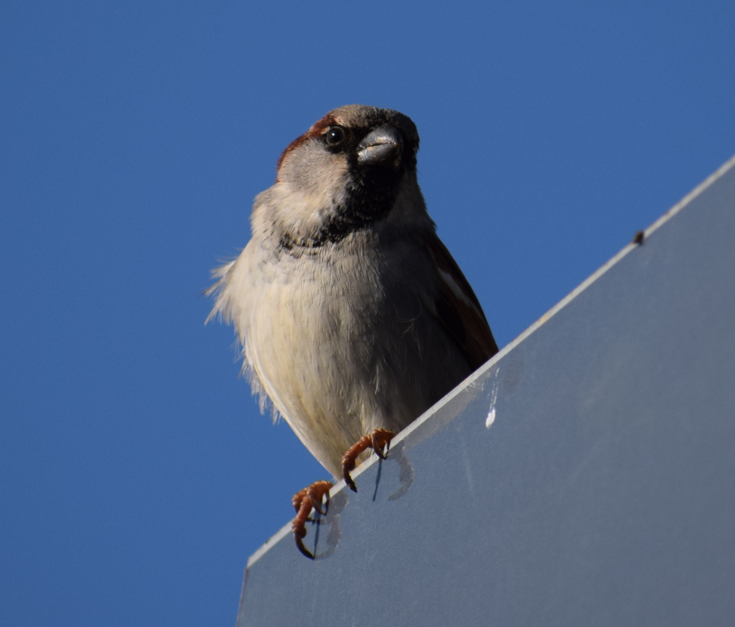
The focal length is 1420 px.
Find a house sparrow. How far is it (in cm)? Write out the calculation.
Pixel: (349, 293)
Endpoints: (310, 556), (349, 108)
Span in the image = √((349 − 310)² + (556 − 108)²) = 450 px
Actual span ≈ 11.0 cm
Depth = focal length × actual span ÷ span in the image = 1420 × 11.0 ÷ 450 = 34.7 cm
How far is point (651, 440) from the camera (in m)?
0.211
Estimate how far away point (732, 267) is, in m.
0.210
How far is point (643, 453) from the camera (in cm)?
21.2
